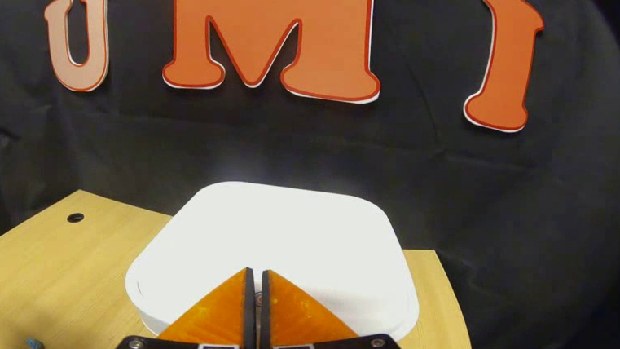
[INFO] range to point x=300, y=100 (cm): 37.8
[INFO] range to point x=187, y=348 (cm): 5.9
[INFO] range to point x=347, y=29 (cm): 31.2
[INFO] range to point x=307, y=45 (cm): 32.8
